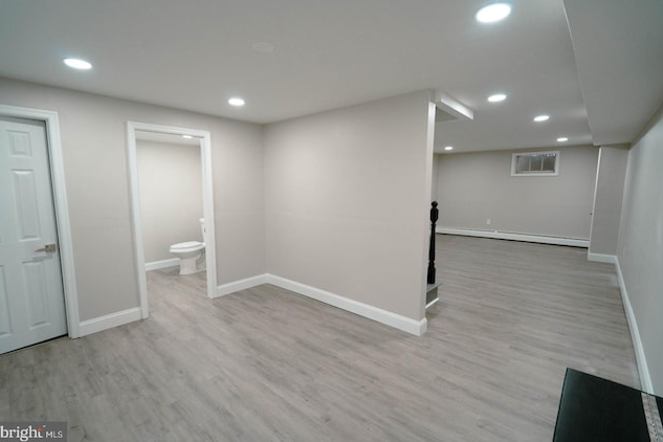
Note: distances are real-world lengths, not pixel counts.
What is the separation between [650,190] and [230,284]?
4798 mm

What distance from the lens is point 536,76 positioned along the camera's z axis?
246cm

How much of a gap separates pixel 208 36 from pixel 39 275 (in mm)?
2770

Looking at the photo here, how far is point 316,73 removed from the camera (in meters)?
2.43

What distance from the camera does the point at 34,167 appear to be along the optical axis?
2.71m

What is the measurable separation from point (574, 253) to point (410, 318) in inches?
225

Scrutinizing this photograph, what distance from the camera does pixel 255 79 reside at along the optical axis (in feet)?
8.35

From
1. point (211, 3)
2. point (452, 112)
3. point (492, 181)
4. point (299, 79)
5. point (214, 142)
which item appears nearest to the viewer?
point (211, 3)

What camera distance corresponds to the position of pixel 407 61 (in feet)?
7.12

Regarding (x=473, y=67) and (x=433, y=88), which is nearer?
(x=473, y=67)

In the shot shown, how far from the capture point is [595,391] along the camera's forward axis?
111 centimetres

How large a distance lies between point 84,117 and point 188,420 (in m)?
2.88

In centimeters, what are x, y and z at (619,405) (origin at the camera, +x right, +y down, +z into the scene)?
(100, 64, 104)

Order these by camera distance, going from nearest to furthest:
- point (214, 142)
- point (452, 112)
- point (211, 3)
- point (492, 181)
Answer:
1. point (211, 3)
2. point (452, 112)
3. point (214, 142)
4. point (492, 181)

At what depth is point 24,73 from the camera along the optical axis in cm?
240

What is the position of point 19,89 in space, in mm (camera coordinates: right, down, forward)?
(-2666, -1122, 2542)

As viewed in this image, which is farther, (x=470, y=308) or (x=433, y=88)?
(x=470, y=308)

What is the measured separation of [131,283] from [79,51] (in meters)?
2.29

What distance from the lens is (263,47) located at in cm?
196

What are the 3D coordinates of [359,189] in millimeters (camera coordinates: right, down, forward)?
(321, -363, 3407)

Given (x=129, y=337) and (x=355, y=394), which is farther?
(x=129, y=337)

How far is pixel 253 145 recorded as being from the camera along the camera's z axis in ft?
14.3

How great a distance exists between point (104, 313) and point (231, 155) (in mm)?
2340
